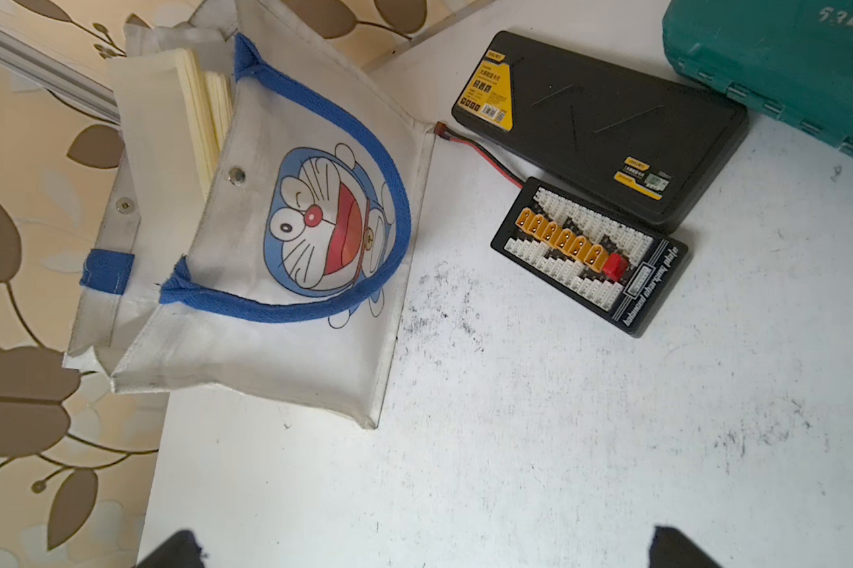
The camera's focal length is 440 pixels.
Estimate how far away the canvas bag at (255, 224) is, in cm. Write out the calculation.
Physical span ≈ 28.1 cm
Endpoints: (223, 384), (298, 19)
Span in pixels = √((298 − 223)² + (384 − 19)²) = 373 px
Distance from the camera = focal length × physical span ÷ span in pixels = 440 × 28.1 ÷ 373 = 33.1 cm
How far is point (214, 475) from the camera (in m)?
0.634
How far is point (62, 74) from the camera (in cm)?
72.1
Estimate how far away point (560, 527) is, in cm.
32.3
